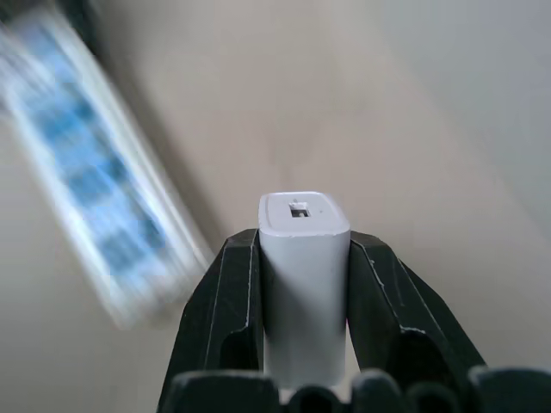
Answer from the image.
depth from camera for point (313, 336)
Measure in inches. Reply in plain English.
From the lens, point (313, 336) is about 3 inches away.

depth from camera for the white charger located at (303, 259)
Measure in inches. Reply in plain English.
From the lens, the white charger located at (303, 259) is about 3 inches away.

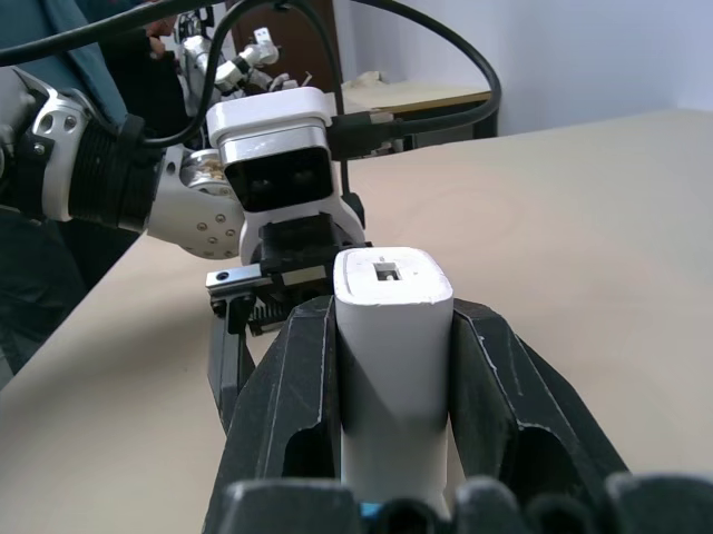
depth from camera for the white charger located at (393, 293)
Measure in inches. Reply in plain English.
From the lens, the white charger located at (393, 293) is about 3 inches away.

depth from camera for point (19, 474)
Measure in inches. Reply in plain English.
From the lens, point (19, 474) is about 8 inches away.

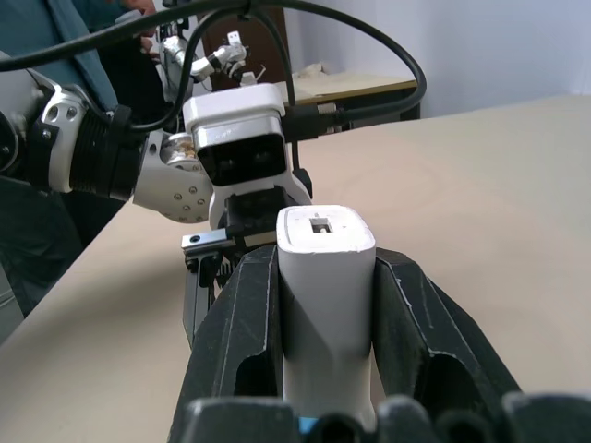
depth from camera for point (154, 185)
Measure in inches. Reply in plain English.
From the lens, point (154, 185) is about 10 inches away.

depth from camera for the white charger located at (327, 286)
Measure in inches. Reply in plain English.
From the lens, the white charger located at (327, 286) is about 3 inches away.

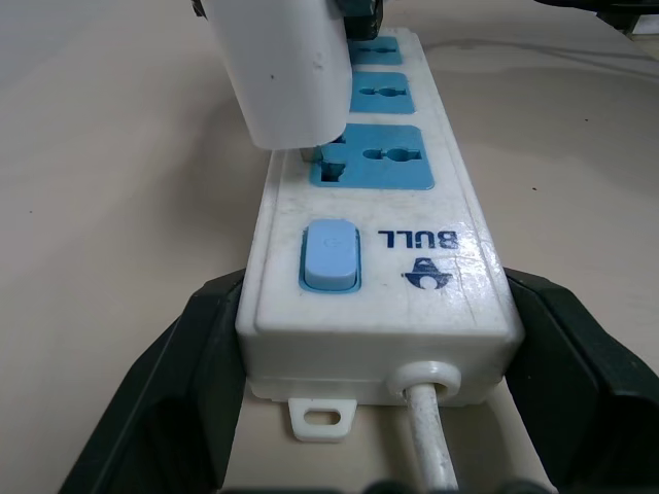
depth from camera for the power strip located at (376, 277)
Measure in inches. Reply in plain English.
From the lens, the power strip located at (376, 277) is about 3 inches away.

depth from camera for point (272, 420)
Measure in inches. Reply in plain English.
From the lens, point (272, 420) is about 4 inches away.

